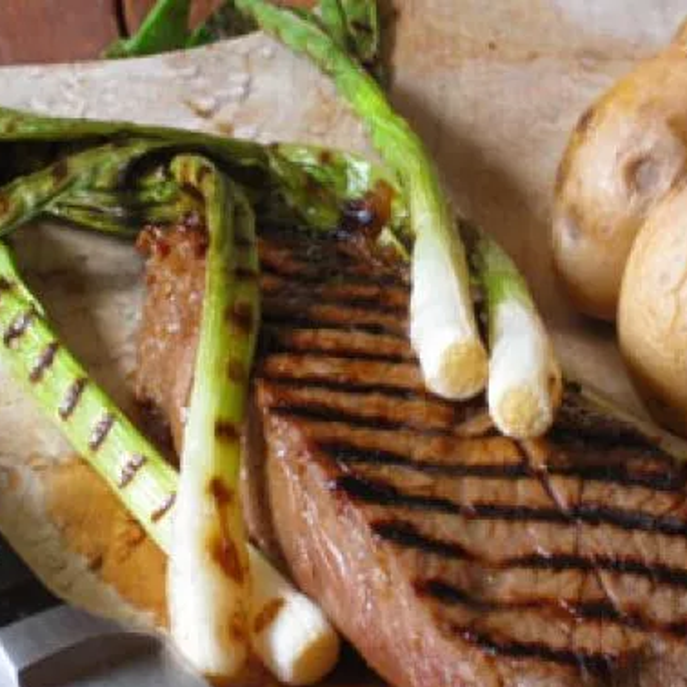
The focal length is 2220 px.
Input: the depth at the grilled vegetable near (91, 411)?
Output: 0.470 metres
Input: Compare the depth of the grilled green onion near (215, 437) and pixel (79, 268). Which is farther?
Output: pixel (79, 268)
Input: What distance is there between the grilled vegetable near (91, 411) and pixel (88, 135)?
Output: 0.086 metres
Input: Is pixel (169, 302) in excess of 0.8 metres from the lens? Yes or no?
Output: no
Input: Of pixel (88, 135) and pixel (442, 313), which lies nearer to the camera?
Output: pixel (442, 313)
